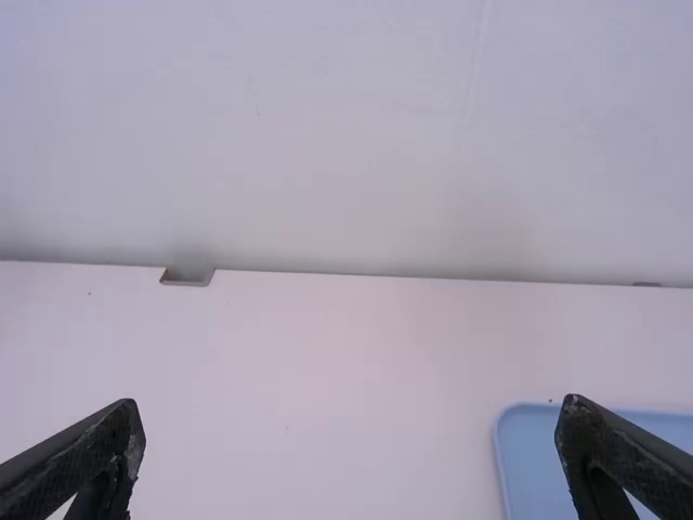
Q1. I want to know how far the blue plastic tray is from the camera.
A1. approx. 343 mm

